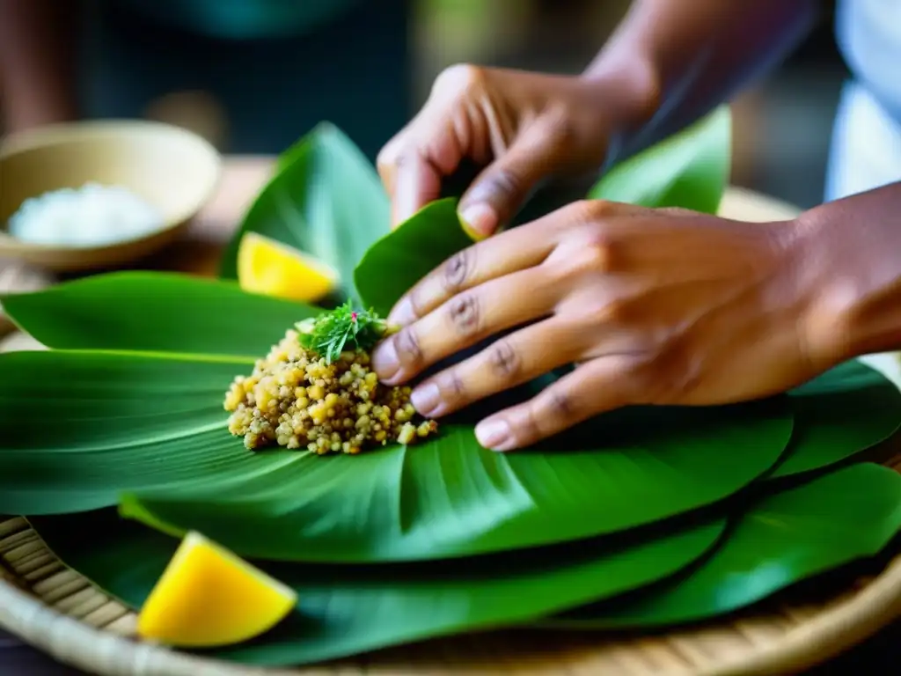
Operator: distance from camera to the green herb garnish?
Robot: 59.3cm
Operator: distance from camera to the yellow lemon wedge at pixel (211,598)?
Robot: 50.0cm
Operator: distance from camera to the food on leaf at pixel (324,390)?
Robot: 58.3cm
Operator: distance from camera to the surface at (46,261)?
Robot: 76.3cm
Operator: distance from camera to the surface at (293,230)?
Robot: 77.0cm
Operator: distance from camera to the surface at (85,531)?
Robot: 55.9cm
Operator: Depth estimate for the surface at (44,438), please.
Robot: 58.6cm
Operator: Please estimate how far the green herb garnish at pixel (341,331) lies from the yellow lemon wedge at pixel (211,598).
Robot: 13.7cm
